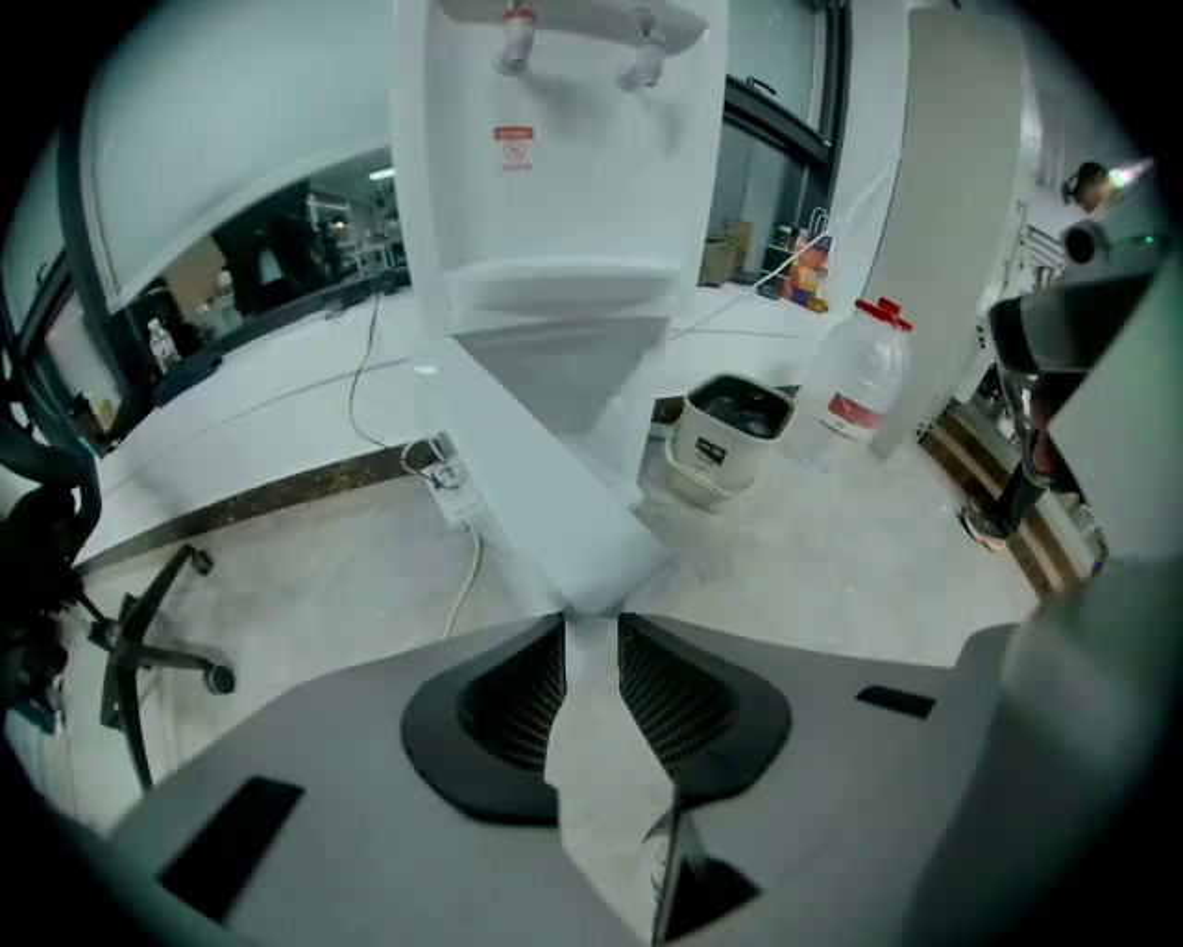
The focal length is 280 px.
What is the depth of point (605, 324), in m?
0.312
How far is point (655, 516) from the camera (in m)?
0.579
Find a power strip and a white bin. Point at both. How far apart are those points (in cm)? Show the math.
Power strip: at (446, 472), depth ≈ 59.7 cm
White bin: at (725, 435), depth ≈ 45.4 cm
Offset across the image ≈ 56.8 cm
Depth offset = 59.7 - 45.4 = 14.3 cm
Straight-line distance = √(offset across the image² + depth offset²) = √(56.8² + 14.3²) = 58.6 cm
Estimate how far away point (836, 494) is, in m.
0.634
